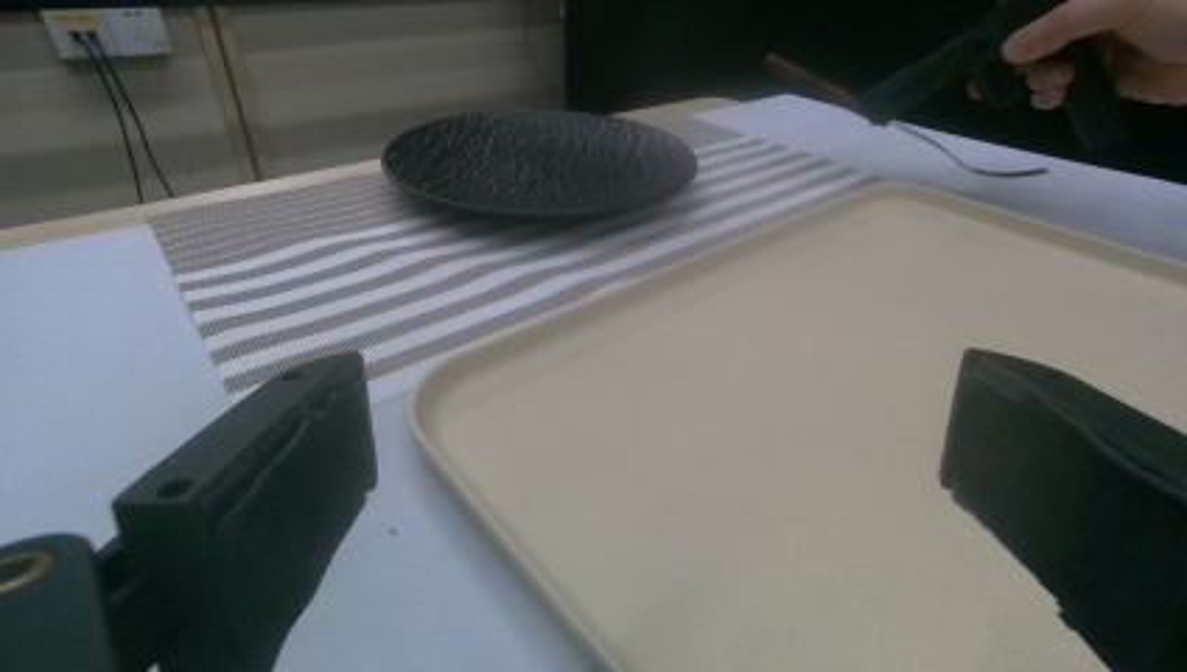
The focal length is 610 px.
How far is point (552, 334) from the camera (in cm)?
25.7
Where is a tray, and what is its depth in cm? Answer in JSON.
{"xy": [681, 441], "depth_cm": 21.3}
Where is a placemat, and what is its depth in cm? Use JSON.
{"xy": [323, 270], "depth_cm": 31.0}
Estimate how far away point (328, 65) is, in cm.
138.0
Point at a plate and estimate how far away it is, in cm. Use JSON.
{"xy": [508, 161], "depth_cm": 43.0}
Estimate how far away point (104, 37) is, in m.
1.085
